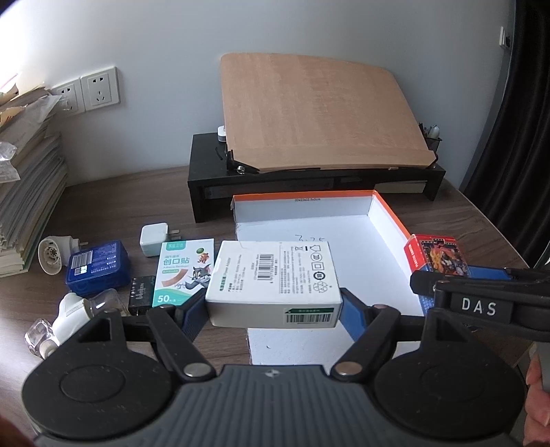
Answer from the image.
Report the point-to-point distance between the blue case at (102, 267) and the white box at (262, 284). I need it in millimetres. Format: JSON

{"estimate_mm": 244}

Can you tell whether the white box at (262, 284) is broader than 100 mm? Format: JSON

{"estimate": false}

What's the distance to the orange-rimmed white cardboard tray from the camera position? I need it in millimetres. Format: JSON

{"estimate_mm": 375}

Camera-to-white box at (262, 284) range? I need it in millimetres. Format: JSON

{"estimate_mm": 138}

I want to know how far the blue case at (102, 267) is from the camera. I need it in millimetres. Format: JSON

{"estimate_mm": 266}

